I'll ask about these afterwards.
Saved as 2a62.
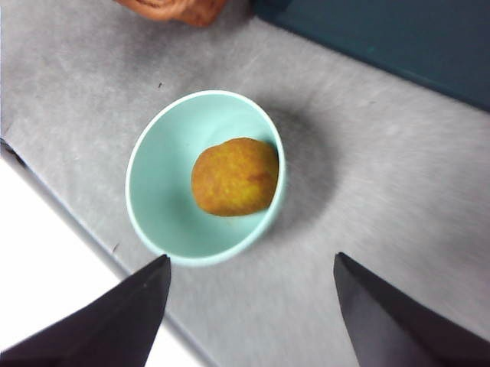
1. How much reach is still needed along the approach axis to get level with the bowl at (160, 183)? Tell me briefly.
About 5.8 inches.
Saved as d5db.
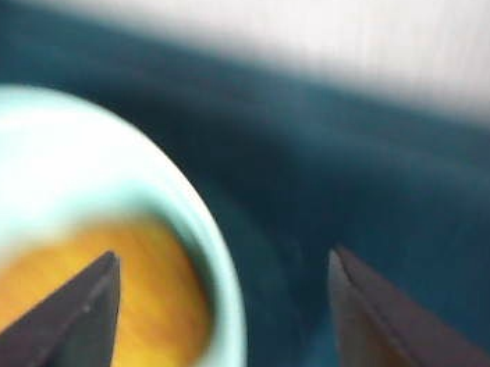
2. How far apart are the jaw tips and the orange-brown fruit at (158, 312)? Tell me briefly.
2.8 inches away.
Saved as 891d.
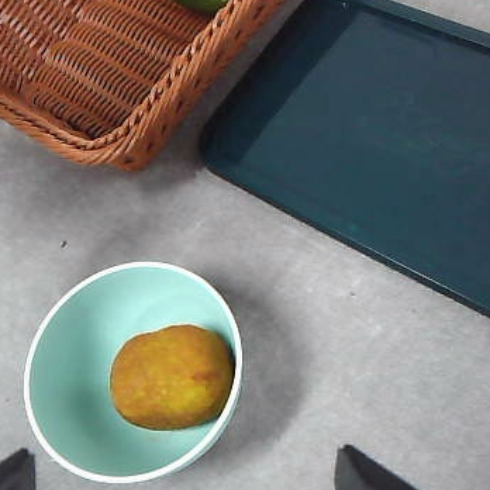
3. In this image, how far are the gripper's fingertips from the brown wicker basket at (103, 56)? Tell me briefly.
16.8 inches.
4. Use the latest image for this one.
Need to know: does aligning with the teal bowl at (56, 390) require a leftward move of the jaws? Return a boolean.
true
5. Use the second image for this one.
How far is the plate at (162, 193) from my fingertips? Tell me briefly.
3.1 inches, roughly.
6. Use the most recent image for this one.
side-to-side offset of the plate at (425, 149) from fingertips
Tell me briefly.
About 5.7 inches right.
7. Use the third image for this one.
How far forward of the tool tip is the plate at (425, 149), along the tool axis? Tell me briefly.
About 11.4 inches along the axis.
